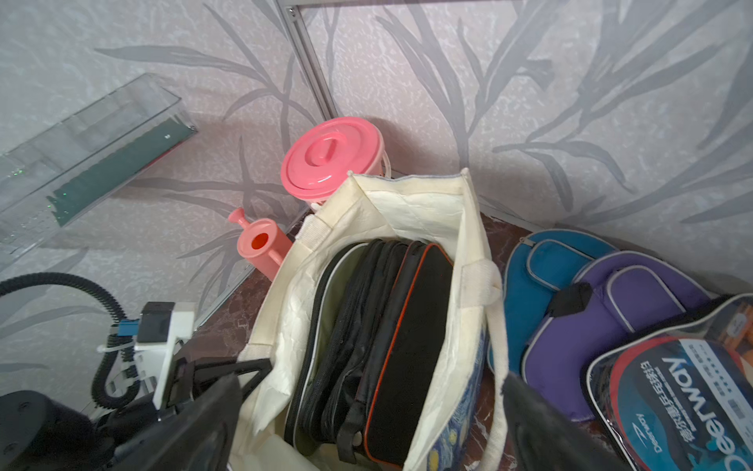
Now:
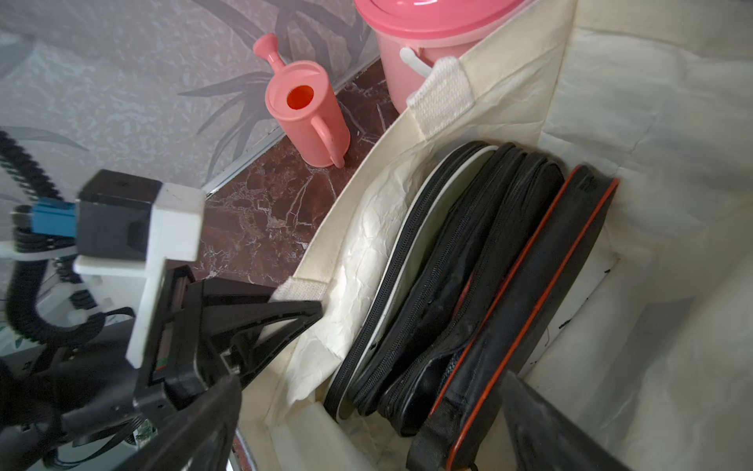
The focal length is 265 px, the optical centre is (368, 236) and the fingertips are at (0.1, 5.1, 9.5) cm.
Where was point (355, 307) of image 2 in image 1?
[292, 357]
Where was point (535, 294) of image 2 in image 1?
[396, 317]
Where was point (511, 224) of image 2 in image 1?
[379, 282]
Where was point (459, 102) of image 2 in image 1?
[323, 231]
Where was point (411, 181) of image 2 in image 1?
[317, 274]
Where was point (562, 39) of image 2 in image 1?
[361, 195]
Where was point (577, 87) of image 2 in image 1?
[383, 209]
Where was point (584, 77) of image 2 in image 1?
[381, 206]
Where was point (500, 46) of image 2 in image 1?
[333, 205]
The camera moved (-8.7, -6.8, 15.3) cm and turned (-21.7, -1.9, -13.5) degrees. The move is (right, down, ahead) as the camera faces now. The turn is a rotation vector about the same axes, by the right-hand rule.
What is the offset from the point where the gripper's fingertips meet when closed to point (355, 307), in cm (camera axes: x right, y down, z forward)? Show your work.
Match in image 1: (292, 357)
Lens distortion: small, but non-square pixels can throw off triangulation
Depth ≈ 21.0 cm
Right of the camera ≈ -1.0 cm
Down from the camera ≈ 5.3 cm
Offset = (right, down, depth) − fingertips = (-1.0, 5.3, 21.0) − (0.1, 5.1, 9.5) = (-1.1, 0.2, 11.5) cm
Between the fingers? no
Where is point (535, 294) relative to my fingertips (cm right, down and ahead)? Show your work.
Match in image 1: (396, 317)
Lens distortion: small
Without the rotation = (396, 317) rotated by (21.7, 1.9, 13.5) degrees = (396, 220)
Disparity in x = 396 − 535 = -139 px
Pixels from centre = 396 − 368 = 28 px
Depth = (focal length × move right − pixels from centre × move ahead) ÷ disparity = (265 × (-8.7) − 28 × 15.3) ÷ (-139) = (-2305.5 − 428.4) ÷ (-139) = -2733.9 ÷ (-139) = 19.7 cm
Right of the camera ≈ 12.5 cm
Down from the camera ≈ 4.1 cm
Offset = (right, down, depth) − fingertips = (12.5, 4.1, 19.7) − (0.1, 5.1, 9.5) = (12.4, -1.0, 10.2) cm
Between the fingers? no
